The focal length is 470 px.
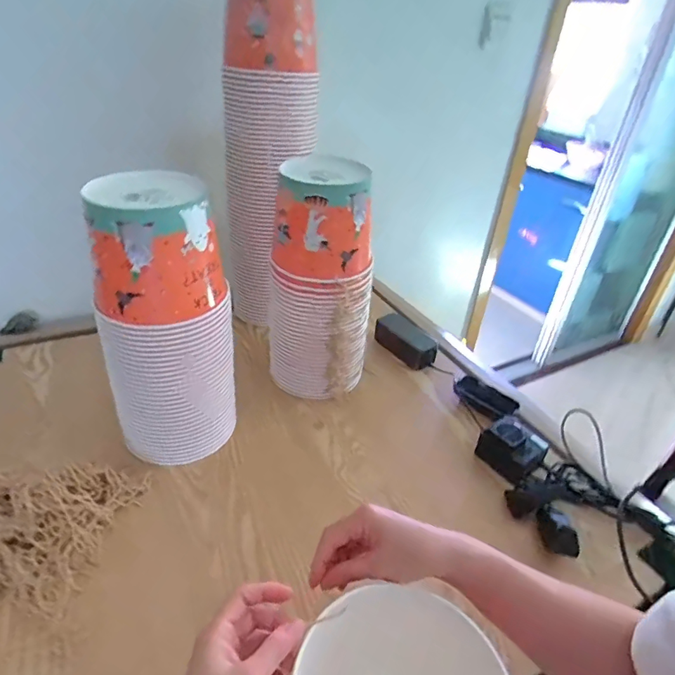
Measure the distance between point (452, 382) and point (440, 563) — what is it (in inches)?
17.43

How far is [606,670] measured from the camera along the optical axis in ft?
1.261

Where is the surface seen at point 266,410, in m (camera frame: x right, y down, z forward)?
(-0.117, 0.120, 0.762)

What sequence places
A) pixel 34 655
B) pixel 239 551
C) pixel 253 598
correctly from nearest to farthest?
1. pixel 253 598
2. pixel 34 655
3. pixel 239 551

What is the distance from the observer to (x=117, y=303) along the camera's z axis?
20.83 inches

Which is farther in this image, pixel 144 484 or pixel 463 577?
pixel 144 484

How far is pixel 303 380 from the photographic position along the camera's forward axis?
78.9 cm

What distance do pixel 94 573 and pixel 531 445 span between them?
0.590 metres

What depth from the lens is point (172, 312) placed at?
0.536 meters

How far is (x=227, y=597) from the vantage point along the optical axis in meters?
0.530

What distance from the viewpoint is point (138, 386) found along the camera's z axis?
1.951 ft

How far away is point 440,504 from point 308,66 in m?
0.714

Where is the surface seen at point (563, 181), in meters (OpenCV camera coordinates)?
(1.185, -0.816, 2.442)

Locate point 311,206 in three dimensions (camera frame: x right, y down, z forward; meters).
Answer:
(-0.034, -0.174, 0.619)

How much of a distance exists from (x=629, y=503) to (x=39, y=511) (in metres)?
0.758

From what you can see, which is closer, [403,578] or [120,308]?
[403,578]

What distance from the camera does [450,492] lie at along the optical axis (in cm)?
66.9

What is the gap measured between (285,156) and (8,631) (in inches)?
29.13

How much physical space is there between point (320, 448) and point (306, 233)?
32.2 centimetres

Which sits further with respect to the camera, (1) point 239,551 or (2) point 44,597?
(1) point 239,551

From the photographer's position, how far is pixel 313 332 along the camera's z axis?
737mm

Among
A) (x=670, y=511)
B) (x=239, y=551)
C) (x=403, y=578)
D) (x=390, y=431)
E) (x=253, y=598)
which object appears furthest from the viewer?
(x=670, y=511)

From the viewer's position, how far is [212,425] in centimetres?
63.3
